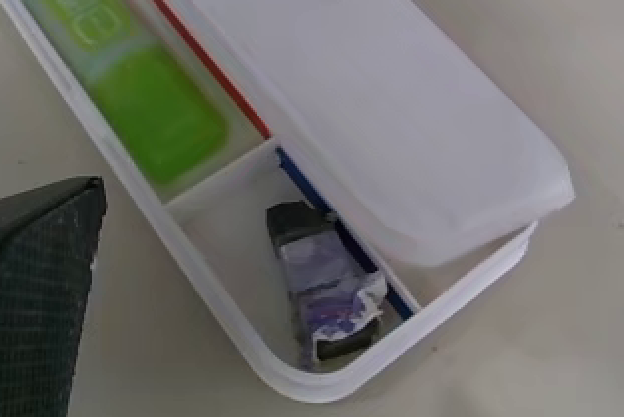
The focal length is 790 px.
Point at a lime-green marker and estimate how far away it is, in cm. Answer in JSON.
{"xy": [154, 106], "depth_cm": 22.6}
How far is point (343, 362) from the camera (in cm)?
19.6
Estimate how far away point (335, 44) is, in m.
0.184
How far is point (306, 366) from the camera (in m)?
0.198
